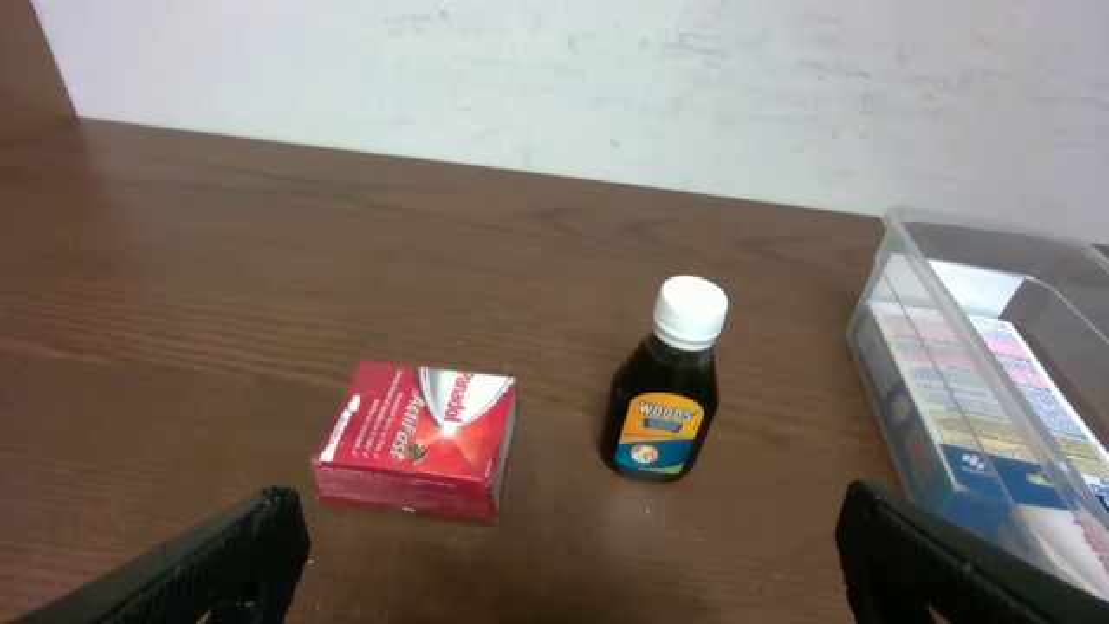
(1) Roughly where is the bottle relative to the camera, in cm? Use x right, y down, z forward for the axes and give x, y, z.
Solution: 4.9, 4.0, 26.2
